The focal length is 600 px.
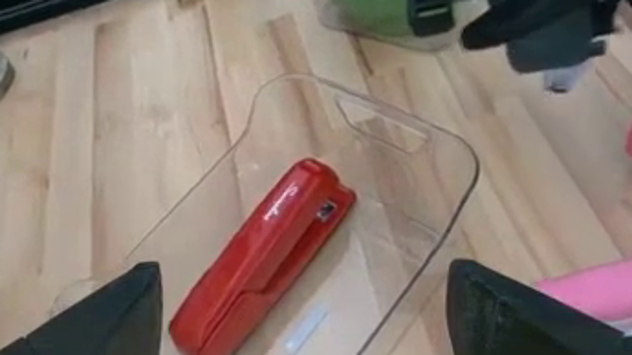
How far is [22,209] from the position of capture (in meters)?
0.55

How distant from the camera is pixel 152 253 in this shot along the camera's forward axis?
1.620ft

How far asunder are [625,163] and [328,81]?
26.0cm

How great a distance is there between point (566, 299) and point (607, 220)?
13.7 cm

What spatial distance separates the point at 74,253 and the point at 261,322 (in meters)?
0.19

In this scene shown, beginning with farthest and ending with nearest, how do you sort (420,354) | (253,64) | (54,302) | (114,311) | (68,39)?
(68,39)
(253,64)
(54,302)
(420,354)
(114,311)

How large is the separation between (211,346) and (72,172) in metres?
0.27

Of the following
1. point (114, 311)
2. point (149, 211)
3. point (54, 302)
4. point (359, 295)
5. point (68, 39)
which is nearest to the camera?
point (114, 311)

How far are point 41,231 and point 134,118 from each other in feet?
0.48

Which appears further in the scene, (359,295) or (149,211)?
(149,211)

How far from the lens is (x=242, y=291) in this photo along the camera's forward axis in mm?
406

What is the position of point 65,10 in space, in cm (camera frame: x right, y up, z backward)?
(-31.9, 21.3, -72.5)

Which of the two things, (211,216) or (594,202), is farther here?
(211,216)

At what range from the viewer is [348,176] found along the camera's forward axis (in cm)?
51.1

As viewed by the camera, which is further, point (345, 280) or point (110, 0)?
point (110, 0)

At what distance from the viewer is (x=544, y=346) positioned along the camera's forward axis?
0.08 m

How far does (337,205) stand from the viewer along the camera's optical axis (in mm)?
469

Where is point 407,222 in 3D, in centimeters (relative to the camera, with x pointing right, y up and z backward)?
(7.0, -3.6, -47.6)

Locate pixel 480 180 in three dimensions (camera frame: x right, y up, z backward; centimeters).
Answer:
(13.0, -0.3, -49.0)

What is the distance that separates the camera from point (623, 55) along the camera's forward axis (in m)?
0.54

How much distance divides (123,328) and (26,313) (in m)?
0.47

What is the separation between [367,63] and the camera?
587 millimetres

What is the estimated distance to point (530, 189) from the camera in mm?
478
